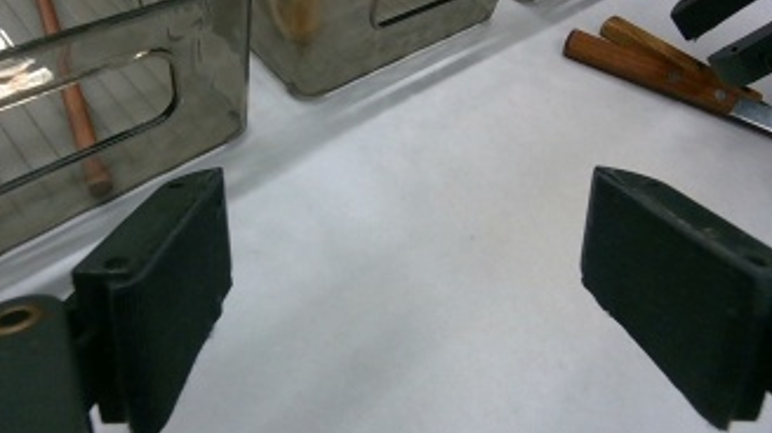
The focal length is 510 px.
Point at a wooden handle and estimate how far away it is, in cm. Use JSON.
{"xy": [653, 74], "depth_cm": 29.3}
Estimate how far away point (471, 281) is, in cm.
19.7
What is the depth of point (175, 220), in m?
0.078
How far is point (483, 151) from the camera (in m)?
0.243
